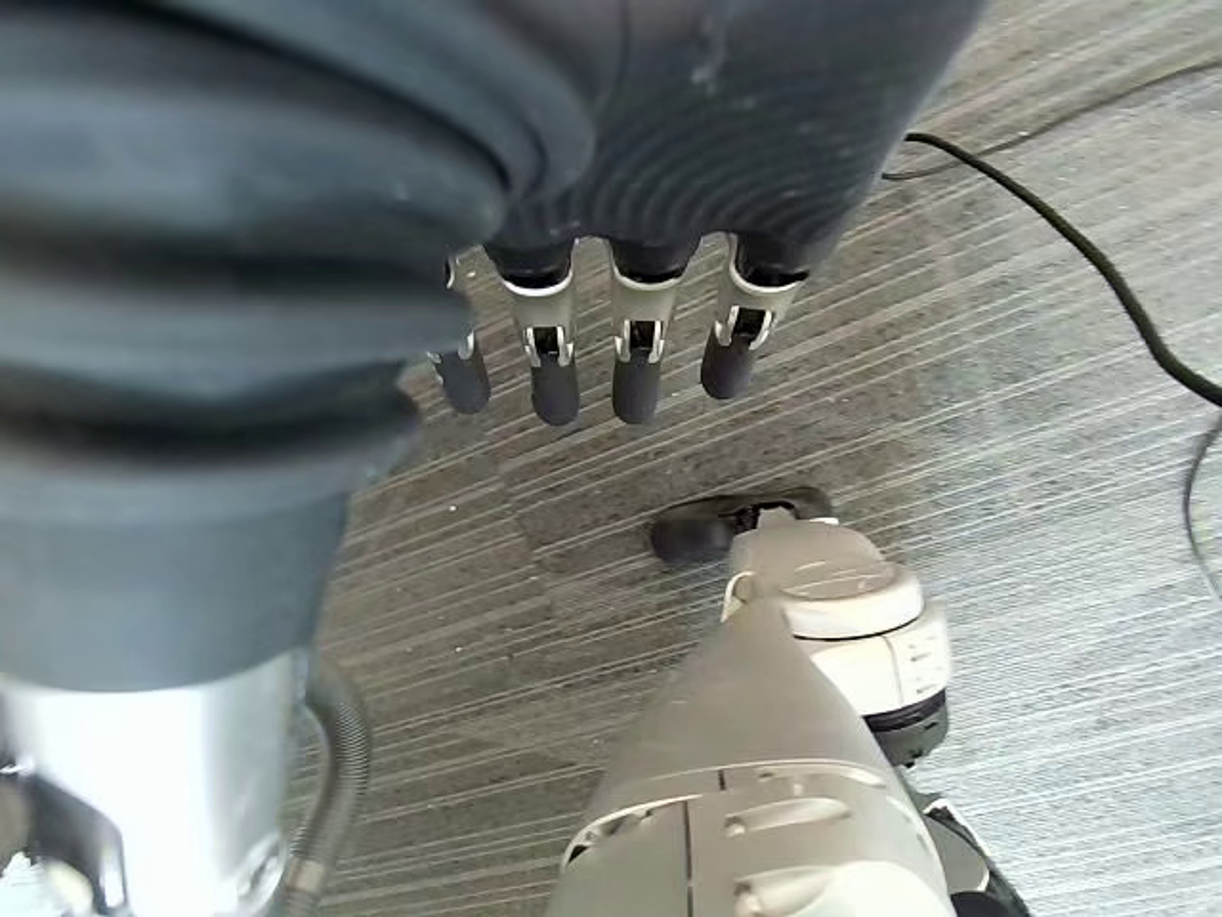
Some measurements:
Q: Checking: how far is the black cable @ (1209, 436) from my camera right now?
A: 0.53 m
